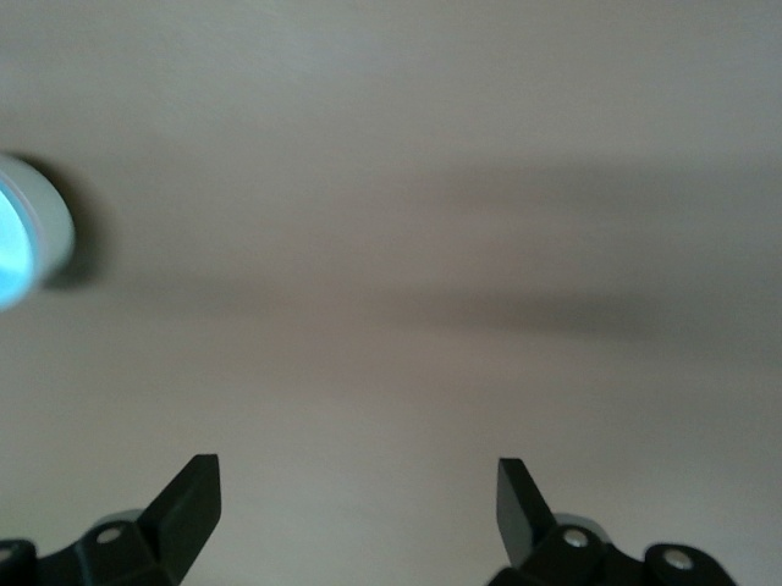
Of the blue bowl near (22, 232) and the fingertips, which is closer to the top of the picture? The blue bowl near (22, 232) is nearer the top of the picture than the fingertips.
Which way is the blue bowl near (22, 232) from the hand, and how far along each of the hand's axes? 10.4in left, 3.3in up and 7.9in forward to get there.
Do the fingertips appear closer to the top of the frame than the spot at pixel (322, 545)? Yes.
